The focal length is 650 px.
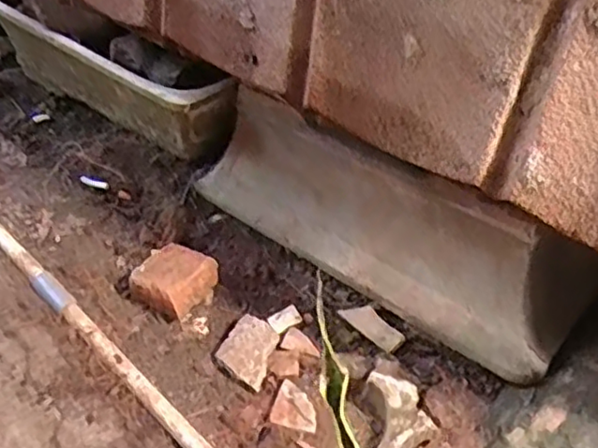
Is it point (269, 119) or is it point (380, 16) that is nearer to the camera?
point (380, 16)

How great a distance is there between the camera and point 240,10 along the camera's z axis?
0.632 m

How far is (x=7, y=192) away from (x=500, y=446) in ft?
2.769

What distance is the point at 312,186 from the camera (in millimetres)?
874

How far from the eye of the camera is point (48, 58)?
3.784 feet

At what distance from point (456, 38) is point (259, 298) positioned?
1.598 ft

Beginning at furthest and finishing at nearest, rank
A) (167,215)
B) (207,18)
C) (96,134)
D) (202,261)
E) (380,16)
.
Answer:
(96,134)
(167,215)
(202,261)
(207,18)
(380,16)

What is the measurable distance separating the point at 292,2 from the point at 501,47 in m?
0.199

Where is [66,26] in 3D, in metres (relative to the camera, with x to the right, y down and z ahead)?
(-0.386, -0.327, 1.082)

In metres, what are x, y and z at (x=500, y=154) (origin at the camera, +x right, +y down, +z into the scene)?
(0.158, -0.055, 0.510)

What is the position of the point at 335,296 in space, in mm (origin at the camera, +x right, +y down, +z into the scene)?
(47, 95, 856)

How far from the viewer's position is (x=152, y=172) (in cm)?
103.9

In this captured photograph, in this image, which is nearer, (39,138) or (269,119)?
(269,119)

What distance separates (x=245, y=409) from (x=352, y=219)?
0.269 meters

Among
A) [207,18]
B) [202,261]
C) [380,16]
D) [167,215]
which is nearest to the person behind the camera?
[380,16]

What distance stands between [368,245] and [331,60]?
0.328m

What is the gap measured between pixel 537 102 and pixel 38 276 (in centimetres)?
68.7

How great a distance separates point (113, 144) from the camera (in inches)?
43.10

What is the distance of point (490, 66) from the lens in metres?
0.483

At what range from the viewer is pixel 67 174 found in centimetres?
106.1

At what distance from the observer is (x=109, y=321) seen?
32.60 inches

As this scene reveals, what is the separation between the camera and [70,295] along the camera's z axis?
2.838 feet

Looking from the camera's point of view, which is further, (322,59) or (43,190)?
(43,190)
